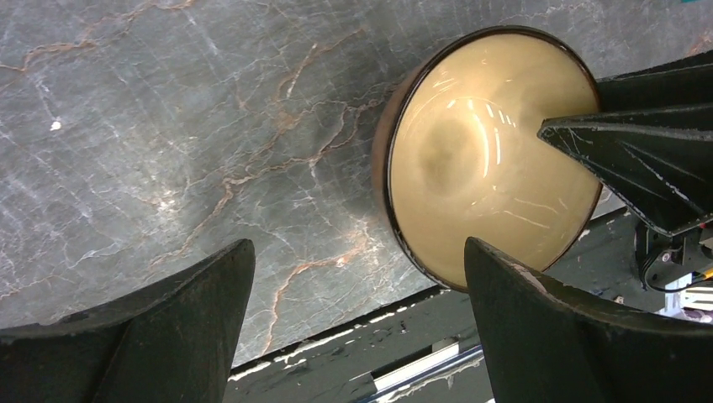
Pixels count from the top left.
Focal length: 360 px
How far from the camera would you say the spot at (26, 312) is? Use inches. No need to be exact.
roughly 7 in
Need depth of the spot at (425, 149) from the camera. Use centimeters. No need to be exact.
roughly 21 cm
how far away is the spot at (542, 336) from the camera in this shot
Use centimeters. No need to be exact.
roughly 8 cm
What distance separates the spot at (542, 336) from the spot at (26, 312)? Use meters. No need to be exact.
roughly 0.23 m
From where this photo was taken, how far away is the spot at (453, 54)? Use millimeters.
roughly 169 mm
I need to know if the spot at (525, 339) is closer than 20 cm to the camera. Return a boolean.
true
